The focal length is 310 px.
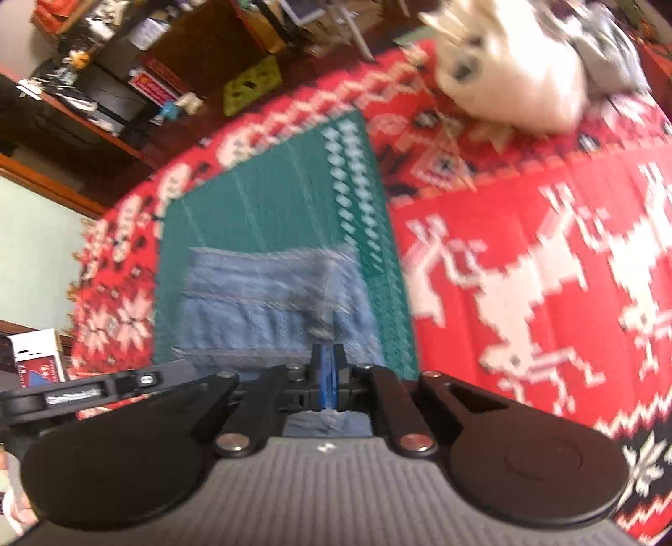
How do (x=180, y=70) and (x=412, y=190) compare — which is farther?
(x=180, y=70)

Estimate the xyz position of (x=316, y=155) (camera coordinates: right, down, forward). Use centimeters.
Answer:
(-0.9, -12.3, 30.2)

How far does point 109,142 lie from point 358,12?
1.599 m

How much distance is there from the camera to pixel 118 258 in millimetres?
441

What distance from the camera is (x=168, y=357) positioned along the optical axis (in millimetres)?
318

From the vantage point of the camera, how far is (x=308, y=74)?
110.9 cm

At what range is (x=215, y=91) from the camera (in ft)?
4.737

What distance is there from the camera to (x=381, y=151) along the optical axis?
269mm

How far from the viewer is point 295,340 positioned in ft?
0.745

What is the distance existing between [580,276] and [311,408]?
20.4cm

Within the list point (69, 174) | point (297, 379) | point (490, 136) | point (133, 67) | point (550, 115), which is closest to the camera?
point (297, 379)

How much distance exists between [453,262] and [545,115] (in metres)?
0.147

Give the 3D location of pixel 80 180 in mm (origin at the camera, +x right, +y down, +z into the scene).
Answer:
(-1990, -775, 1871)

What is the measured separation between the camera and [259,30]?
112.0 centimetres

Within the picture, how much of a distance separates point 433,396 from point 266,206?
0.273 metres

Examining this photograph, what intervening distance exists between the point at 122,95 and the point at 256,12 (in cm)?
123.3

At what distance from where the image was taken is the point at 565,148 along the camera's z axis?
0.188 m

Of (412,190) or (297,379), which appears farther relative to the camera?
(412,190)

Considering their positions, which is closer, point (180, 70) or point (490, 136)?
point (490, 136)

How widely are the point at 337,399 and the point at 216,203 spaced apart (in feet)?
1.038

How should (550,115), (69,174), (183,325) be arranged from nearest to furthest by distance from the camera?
(550,115)
(183,325)
(69,174)

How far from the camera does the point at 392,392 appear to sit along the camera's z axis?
0.077m

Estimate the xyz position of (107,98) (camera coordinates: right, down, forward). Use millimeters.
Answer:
(-1489, -1219, 1485)
